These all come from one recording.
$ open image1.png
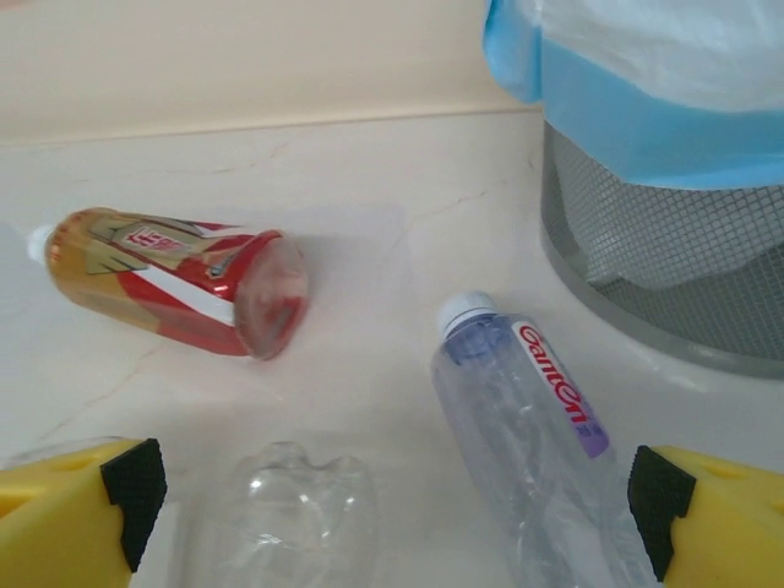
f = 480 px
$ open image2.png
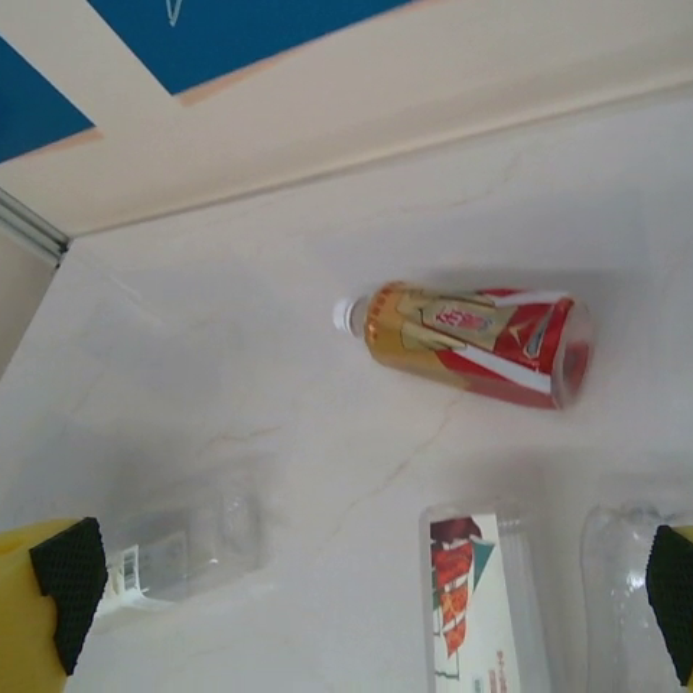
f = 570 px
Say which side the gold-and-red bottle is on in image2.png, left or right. right
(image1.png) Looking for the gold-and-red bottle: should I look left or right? left
